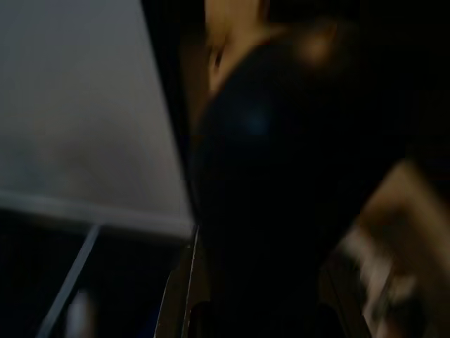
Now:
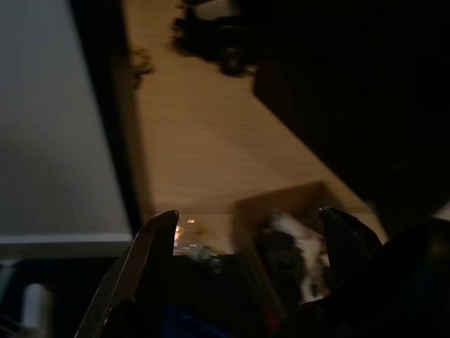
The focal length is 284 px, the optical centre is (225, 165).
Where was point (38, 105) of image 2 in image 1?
[115, 114]
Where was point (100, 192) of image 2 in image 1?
[168, 188]
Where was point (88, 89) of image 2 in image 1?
[159, 102]
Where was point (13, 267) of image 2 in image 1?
[95, 233]
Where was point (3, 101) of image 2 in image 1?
[86, 108]
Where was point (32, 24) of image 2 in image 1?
[110, 44]
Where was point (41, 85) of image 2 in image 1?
[118, 97]
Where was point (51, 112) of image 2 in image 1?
[126, 120]
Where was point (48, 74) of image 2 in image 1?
[123, 88]
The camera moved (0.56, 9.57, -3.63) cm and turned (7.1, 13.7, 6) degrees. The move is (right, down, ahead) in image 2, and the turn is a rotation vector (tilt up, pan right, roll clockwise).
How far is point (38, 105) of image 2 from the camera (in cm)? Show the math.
In image 1: (115, 114)
Lens distortion: small
Without the rotation = (115, 114) rotated by (-7.1, -13.7, -6) degrees = (26, 162)
Disparity in y = 162 - 105 = 57 px
Pixels from centre = 162 - 165 = -3 px
Depth = (focal length * move down - pixels from centre * move ahead) / disparity = (284 * 9.57 - (-3) * (-3.63)) / 57 = (2717.88 - 10.89) / 57 = 2706.99 / 57 = 47.5 cm
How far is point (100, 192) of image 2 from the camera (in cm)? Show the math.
In image 1: (168, 188)
Lens distortion: small
Without the rotation = (168, 188) rotated by (-7.1, -13.7, -6) degrees = (95, 238)
Disparity in y = 238 - 192 = 46 px
Pixels from centre = 238 - 165 = 73 px
Depth = (focal length * move down - pixels from centre * move ahead) / disparity = (284 * 9.57 - 73 * (-3.63)) / 46 = (2717.88 - (-264.99)) / 46 = 2982.87 / 46 = 64.8 cm
